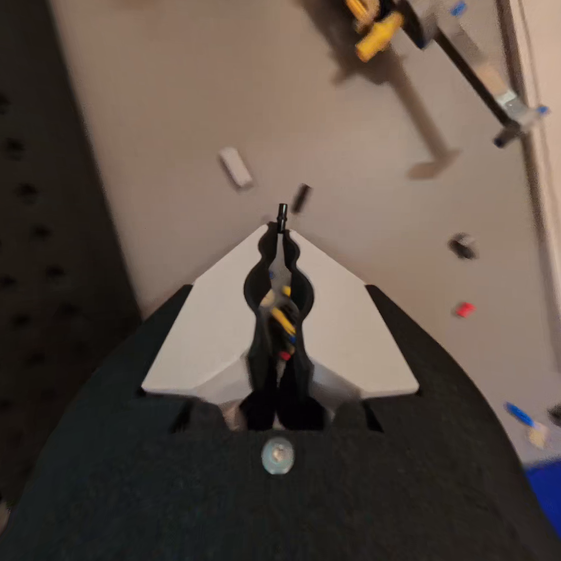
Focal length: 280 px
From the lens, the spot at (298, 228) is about 17.0 cm away.
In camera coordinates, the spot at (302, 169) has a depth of 16.3 cm.
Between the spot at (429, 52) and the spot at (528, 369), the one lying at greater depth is the spot at (528, 369).
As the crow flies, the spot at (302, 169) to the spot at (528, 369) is 20.8 cm.
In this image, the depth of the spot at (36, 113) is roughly 13.3 cm.
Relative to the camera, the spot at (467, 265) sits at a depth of 18.1 cm.
